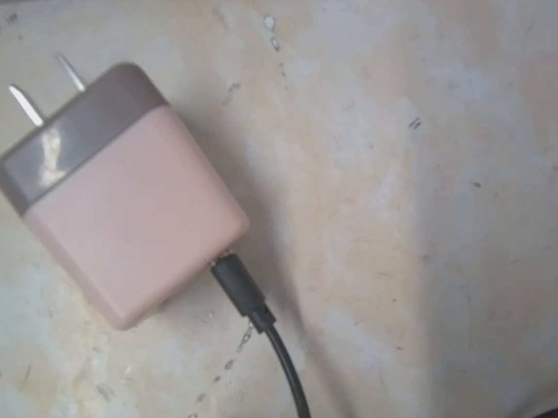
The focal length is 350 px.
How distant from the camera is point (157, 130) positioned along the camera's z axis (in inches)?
3.17

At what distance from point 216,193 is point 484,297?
88 millimetres

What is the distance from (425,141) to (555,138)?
0.043 metres

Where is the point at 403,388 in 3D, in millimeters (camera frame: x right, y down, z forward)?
(39, 53, 102)

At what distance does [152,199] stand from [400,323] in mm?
79

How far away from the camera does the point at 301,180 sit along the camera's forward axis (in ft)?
0.359

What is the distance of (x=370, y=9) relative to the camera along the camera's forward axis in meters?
0.116

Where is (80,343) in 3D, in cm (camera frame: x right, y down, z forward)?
(-5.9, 3.8, 10.1)

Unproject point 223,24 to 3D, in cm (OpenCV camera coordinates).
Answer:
(-1.7, -5.1, 11.4)

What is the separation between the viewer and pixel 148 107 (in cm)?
8.1

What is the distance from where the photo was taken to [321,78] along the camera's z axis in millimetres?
113

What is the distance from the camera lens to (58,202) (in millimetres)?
77

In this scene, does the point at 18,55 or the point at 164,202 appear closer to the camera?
the point at 164,202

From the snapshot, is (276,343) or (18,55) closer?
(276,343)

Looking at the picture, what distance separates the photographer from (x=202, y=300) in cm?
10.4

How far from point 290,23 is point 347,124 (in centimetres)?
3.3

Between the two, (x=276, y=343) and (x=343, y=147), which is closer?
(x=276, y=343)

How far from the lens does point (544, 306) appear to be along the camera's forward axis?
107 millimetres

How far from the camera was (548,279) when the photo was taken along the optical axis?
0.355ft

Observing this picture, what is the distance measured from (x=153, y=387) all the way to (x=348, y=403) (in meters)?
0.060

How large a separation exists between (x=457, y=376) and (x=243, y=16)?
12.3cm
